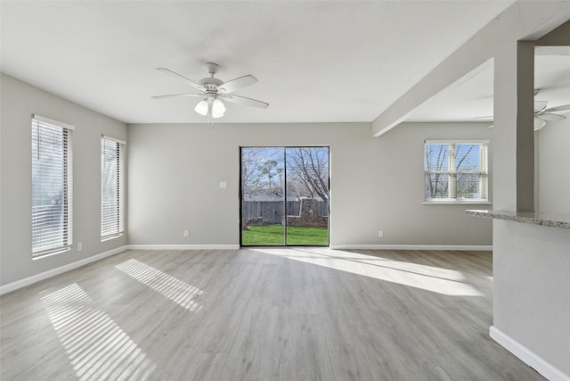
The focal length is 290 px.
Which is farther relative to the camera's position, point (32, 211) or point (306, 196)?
point (306, 196)

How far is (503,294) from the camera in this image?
7.08 ft

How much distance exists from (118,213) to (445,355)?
566cm

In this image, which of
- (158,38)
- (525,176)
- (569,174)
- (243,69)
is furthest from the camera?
(569,174)

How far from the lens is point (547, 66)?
308 cm

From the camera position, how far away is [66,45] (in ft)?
8.64

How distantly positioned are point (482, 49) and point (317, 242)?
4648 mm

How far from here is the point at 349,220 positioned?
5770 millimetres

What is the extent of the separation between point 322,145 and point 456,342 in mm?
4161

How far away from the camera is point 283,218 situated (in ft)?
19.9

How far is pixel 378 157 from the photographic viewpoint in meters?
5.78

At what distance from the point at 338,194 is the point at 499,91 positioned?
3692 millimetres

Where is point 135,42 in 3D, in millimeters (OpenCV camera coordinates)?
(-1310, -1299, 2572)

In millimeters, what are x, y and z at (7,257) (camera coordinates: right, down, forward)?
(-3158, 760, 3334)

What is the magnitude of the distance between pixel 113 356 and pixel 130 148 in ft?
15.4

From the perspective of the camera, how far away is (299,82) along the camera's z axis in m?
3.55

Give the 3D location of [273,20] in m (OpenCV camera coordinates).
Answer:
(-0.09, -1.30, 2.25)

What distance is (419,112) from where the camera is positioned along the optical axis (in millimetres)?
4961

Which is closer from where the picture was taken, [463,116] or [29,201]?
[29,201]

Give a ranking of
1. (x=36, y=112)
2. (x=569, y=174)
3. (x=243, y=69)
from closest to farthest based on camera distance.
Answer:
(x=243, y=69), (x=36, y=112), (x=569, y=174)

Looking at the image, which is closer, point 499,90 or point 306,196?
point 499,90

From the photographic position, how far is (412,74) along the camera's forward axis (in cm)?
330

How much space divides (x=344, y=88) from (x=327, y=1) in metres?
1.80
